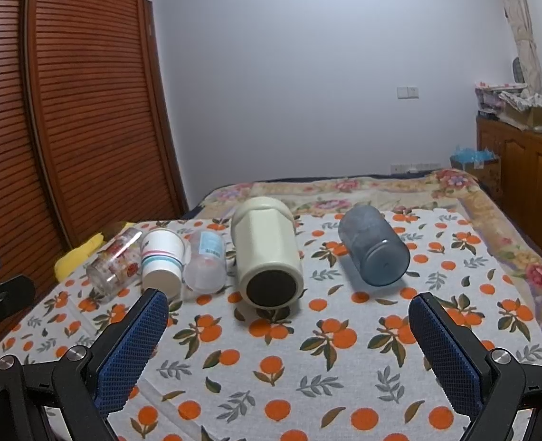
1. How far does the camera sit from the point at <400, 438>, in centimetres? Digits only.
16
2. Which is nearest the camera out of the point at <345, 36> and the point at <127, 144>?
point at <127, 144>
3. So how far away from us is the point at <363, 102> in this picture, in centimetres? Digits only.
202
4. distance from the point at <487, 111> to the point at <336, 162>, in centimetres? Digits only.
132
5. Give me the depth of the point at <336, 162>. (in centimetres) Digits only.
227
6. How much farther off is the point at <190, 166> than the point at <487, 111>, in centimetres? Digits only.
92
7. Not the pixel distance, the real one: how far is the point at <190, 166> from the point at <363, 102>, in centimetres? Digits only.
158
